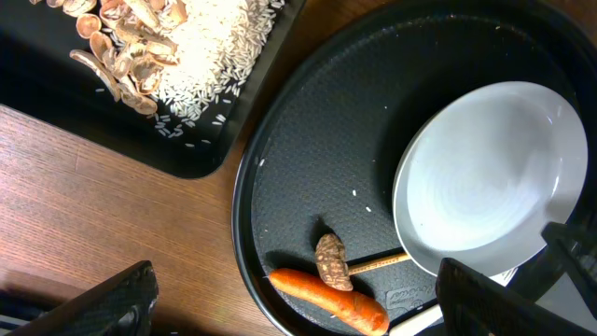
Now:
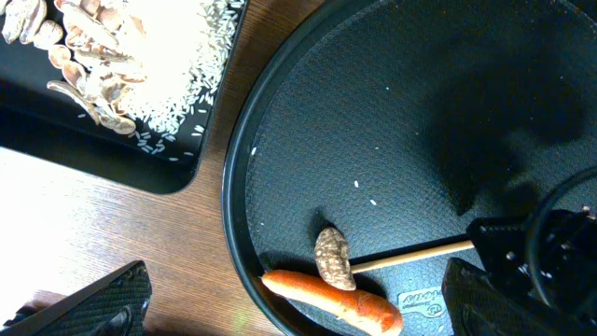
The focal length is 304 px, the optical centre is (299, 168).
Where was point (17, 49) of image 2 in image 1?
[42, 12]
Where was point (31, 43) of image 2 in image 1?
[60, 7]
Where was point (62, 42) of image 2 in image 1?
[95, 12]
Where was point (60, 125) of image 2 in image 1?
[74, 96]
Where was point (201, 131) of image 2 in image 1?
[222, 120]
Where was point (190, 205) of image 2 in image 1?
[198, 193]
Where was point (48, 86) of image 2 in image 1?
[71, 55]
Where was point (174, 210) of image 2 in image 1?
[181, 196]
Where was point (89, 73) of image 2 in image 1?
[117, 47]
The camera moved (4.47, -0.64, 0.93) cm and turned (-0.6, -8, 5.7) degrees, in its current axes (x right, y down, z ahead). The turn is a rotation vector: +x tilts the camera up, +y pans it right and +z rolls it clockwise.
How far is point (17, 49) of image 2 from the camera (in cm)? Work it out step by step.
In image 1: (42, 12)
Lens distortion: small
Without the rotation = (42, 12) rotated by (0.6, 8, -5.7) degrees = (94, 46)
Disparity in x = 94 - 17 = 77 px
Pixels from centre = 94 - 299 = -205 px
Depth = (focal length × move right - pixels from centre × move ahead) / disparity = (304 × 4.47 - (-205) × 0.93) / 77 = (1358.88 - (-190.65)) / 77 = 1549.53 / 77 = 20.1 cm
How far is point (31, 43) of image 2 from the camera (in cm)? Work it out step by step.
In image 1: (60, 7)
Lens distortion: small
Without the rotation = (60, 7) rotated by (0.6, 8, -5.7) degrees = (108, 39)
Disparity in x = 108 - 31 = 77 px
Pixels from centre = 108 - 299 = -191 px
Depth = (focal length × move right - pixels from centre × move ahead) / disparity = (304 × 4.47 - (-191) × 0.93) / 77 = (1358.88 - (-177.63)) / 77 = 1536.51 / 77 = 20.0 cm
